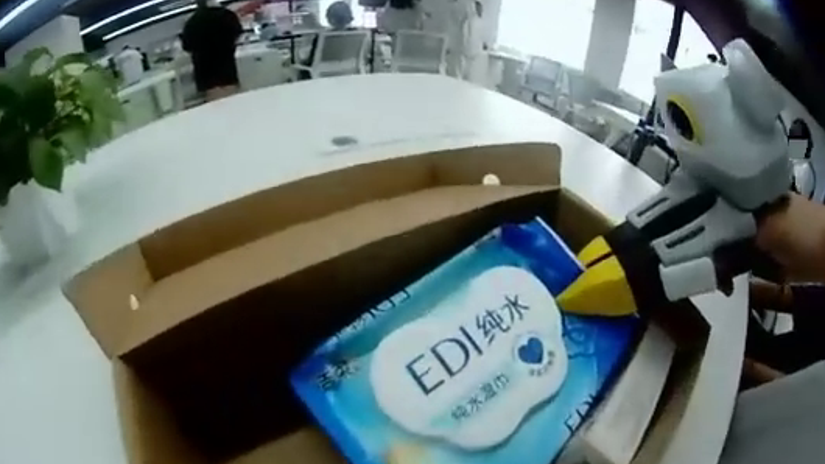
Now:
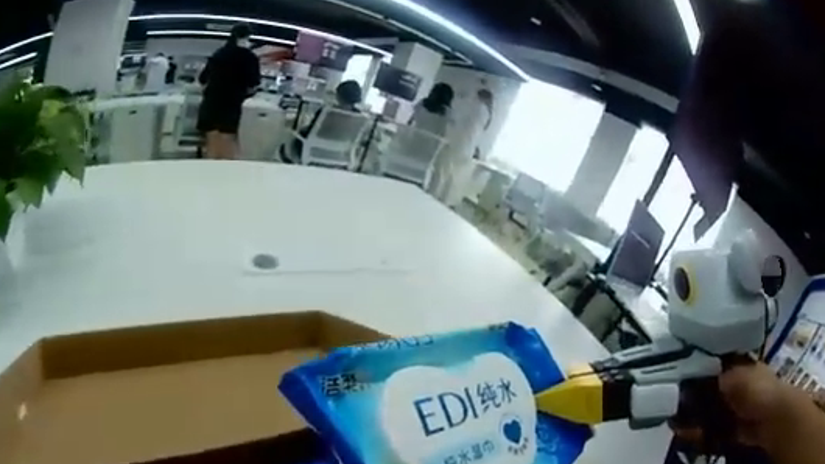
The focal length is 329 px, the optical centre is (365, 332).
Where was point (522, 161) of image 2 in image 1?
[529, 46]
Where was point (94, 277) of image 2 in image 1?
[164, 201]
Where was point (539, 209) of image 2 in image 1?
[561, 89]
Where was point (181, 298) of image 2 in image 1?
[270, 184]
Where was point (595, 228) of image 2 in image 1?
[622, 99]
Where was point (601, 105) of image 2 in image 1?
out of view
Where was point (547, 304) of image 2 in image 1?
[602, 161]
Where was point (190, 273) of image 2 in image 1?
[269, 166]
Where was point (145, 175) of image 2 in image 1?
[175, 124]
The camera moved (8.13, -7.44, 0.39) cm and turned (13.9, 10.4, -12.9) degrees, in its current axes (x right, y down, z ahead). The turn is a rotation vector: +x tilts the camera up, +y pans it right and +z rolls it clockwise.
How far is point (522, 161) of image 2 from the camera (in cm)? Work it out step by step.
Same point in image 1: (529, 46)
Lens distortion: too large to triangulate
Estimated depth ≈ 429.1 cm
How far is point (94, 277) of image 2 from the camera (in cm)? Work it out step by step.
Same point in image 1: (164, 201)
Lens distortion: too large to triangulate
Estimated depth ≈ 32.8 cm
